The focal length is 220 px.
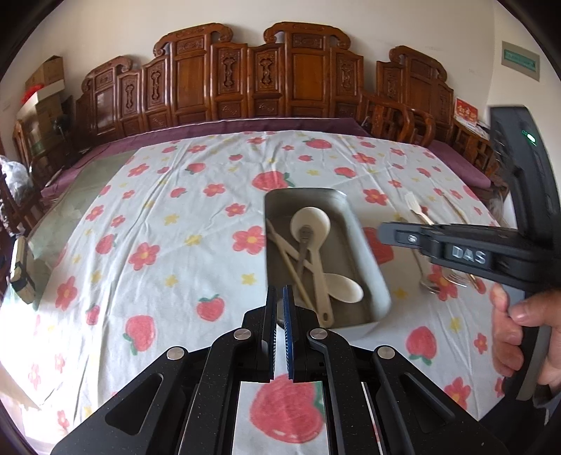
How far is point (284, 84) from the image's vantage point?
1018 mm

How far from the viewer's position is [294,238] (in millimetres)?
303

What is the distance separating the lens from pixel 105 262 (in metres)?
0.270

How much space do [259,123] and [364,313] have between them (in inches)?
41.89

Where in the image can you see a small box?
(21, 273)

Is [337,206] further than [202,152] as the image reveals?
No

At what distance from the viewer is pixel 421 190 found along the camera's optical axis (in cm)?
43.0

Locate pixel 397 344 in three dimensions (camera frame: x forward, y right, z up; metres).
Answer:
(0.204, 0.137, -0.124)

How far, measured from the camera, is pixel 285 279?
0.871 ft

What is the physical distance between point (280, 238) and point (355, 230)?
103 mm

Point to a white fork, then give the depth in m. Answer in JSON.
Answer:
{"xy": [417, 208], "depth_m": 0.376}

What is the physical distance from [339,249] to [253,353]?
0.813 ft

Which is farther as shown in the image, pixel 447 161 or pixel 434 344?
pixel 447 161

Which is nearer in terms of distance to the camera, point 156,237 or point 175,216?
point 156,237

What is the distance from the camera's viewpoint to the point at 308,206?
32.7 cm

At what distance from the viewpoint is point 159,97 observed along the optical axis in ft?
3.220

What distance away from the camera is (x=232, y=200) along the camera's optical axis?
37.5 centimetres

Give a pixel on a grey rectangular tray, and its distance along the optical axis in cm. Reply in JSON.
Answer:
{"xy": [372, 266], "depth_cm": 22.5}

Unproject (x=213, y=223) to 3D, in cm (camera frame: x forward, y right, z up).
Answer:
(33.4, -10.6, 2.4)

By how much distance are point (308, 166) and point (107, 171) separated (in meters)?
0.614
